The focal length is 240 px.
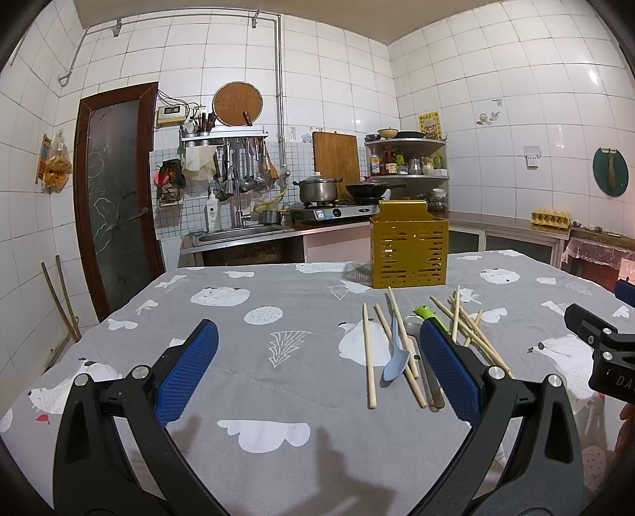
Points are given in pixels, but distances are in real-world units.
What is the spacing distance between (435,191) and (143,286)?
2460 millimetres

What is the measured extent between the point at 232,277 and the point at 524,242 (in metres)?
1.449

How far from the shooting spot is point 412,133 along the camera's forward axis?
6.031 feet

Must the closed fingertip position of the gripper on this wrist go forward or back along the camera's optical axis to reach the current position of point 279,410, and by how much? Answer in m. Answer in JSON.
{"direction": "forward", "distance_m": 0.057}

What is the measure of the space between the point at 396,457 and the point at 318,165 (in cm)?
191.1

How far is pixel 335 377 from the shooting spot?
23.2 centimetres

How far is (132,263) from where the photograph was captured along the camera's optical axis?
4.394 feet

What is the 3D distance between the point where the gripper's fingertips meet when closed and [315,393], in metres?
0.130

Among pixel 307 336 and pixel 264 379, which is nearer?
pixel 264 379

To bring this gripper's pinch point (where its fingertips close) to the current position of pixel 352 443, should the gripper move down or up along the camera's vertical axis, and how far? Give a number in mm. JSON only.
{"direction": "down", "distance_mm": 115}

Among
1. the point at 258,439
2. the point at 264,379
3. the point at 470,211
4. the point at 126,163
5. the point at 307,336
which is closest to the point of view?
the point at 258,439

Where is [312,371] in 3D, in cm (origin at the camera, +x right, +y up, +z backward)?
(-0.5, -12.8, -24.4)

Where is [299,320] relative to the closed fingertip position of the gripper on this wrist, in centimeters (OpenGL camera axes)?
(-2.6, -6.7, -22.8)

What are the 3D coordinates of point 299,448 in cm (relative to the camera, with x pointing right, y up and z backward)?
(-1.4, -15.3, -14.7)

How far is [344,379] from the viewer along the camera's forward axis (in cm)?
22.9

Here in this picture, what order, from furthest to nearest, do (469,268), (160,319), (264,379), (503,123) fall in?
(503,123), (469,268), (160,319), (264,379)

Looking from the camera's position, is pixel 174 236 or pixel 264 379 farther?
pixel 174 236

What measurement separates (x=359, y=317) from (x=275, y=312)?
0.133 meters

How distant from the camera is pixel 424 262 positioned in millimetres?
445

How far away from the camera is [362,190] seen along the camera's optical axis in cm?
166.0

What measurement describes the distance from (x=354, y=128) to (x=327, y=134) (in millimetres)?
327

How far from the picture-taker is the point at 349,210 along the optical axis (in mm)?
1462

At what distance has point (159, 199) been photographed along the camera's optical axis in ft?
4.031

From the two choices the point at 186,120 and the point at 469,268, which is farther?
the point at 186,120

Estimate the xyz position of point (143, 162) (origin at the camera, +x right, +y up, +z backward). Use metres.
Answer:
(-1.150, 0.596, -1.237)

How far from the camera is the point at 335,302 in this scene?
414 millimetres

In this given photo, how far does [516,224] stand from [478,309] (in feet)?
4.227
